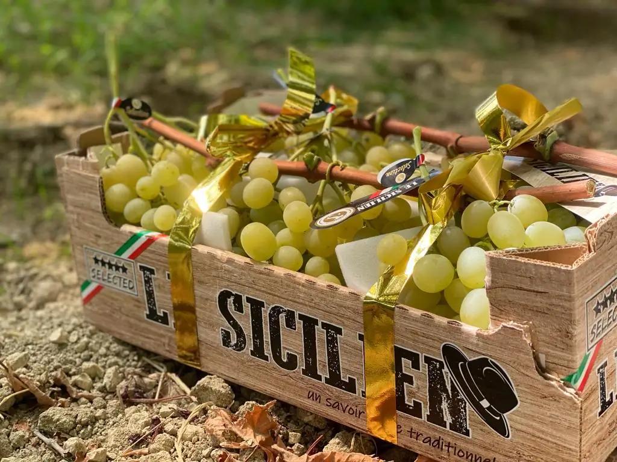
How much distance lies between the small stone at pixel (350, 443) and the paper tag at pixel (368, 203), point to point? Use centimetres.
About 14 cm.
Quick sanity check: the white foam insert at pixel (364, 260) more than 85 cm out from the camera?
No.
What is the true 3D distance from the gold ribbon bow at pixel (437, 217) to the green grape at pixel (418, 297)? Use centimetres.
About 5 cm.
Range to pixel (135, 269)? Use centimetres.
About 77 cm.
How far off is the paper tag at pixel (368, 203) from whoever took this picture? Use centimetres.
About 66 cm.
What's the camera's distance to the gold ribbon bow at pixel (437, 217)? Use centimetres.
About 66 cm.
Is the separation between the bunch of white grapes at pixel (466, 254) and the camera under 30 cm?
No.
